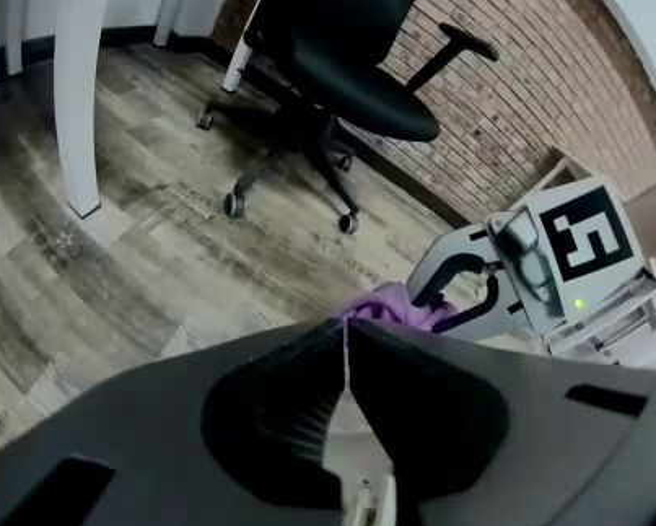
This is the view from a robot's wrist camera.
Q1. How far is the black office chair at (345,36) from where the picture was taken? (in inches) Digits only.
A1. 22.4

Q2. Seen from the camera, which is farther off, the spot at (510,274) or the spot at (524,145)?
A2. spot at (524,145)

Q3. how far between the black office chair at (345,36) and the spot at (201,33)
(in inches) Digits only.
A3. 35.9

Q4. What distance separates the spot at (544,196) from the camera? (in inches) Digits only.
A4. 5.3

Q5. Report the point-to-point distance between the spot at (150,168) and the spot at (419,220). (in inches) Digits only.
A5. 44.2

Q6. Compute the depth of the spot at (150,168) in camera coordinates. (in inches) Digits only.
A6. 21.6

